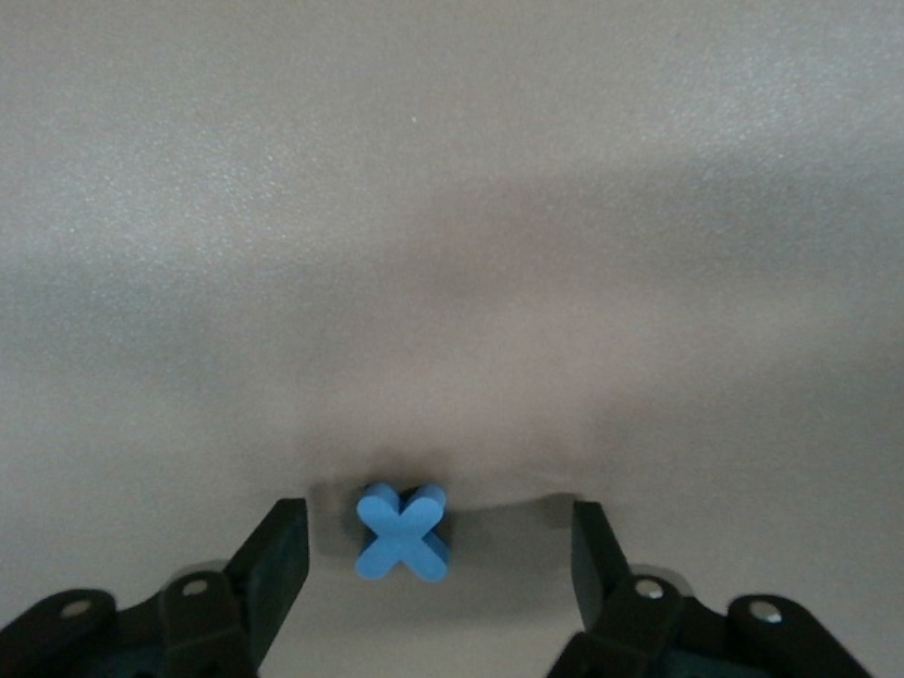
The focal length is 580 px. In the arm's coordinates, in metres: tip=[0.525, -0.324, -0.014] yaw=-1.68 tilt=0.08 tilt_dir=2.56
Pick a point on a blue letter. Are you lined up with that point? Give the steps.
Blue letter: pixel (400, 530)
Going straight down, the gripper lands at: (438, 544)
Error right in the picture ≈ -0.008 m
Error up in the picture ≈ 0.011 m
Picture right, in the arm's axes = (cos(yaw), sin(yaw)) = (cos(-1.68), sin(-1.68)) = (-0.109, -0.994)
Picture up, in the arm's axes = (-sin(yaw), cos(yaw)) = (0.994, -0.109)
Move = error right · picture right + error up · picture up = -0.008 · (-0.109, -0.994) + 0.011 · (0.994, -0.109) = (0.012, 0.007) m
Target = tip + move = (0.525, -0.324) + (0.012, 0.007) = (0.537, -0.317) m
Distance to move = √(0.012² + 0.007²) = 0.014 m
Lined up (within 0.02 m)? 0.014 < 0.02, so yes
